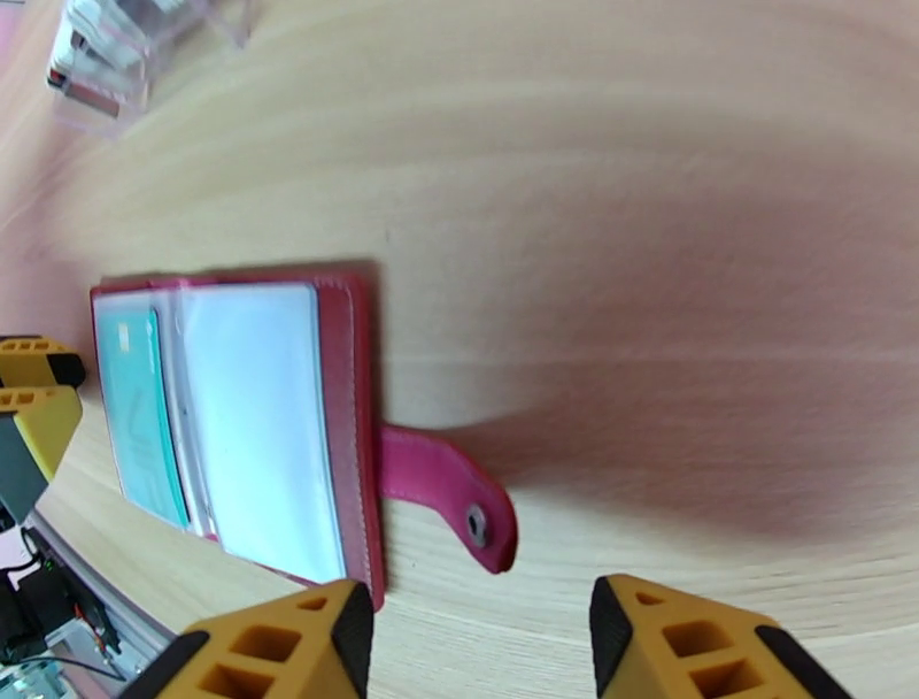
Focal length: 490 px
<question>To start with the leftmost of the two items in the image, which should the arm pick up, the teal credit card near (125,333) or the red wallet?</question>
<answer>the teal credit card</answer>
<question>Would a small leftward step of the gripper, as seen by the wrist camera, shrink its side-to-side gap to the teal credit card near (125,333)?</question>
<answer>yes</answer>
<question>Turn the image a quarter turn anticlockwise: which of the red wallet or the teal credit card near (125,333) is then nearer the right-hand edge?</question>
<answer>the red wallet</answer>
